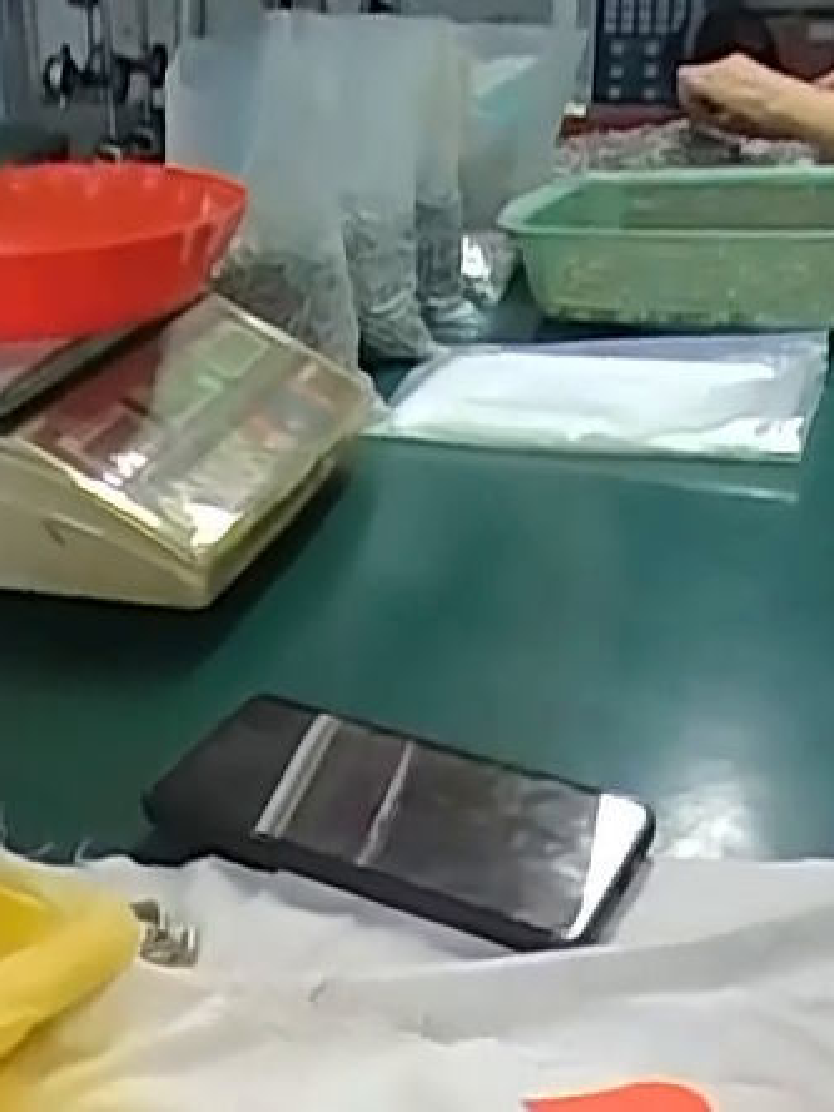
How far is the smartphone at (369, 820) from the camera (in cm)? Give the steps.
Edge pixels: (179, 759), (627, 888)
Real size parallel to the image plane ≈ 15.9 cm
Apparent size = √((627 - 179)² + (888 - 759)²) = 466 px
Focal length ≈ 1520 px
Depth = focal length · real size / apparent size = 1520 · 15.9 / 466 = 51.9 cm
